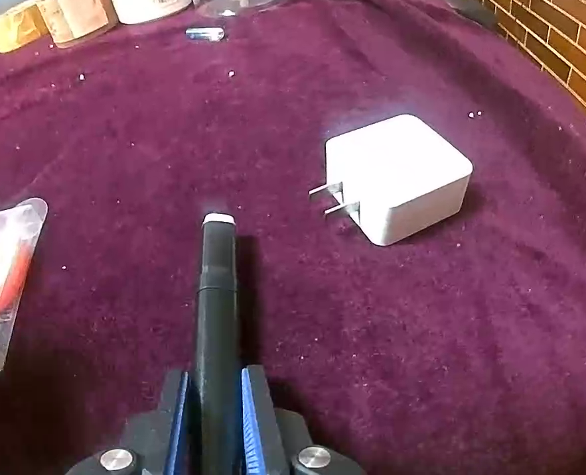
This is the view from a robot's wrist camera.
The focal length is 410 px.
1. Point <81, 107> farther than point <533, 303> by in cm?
12.2 centimetres
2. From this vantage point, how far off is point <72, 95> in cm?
27.8 centimetres
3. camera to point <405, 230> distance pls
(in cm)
15.9 centimetres
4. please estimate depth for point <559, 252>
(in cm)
15.2 centimetres
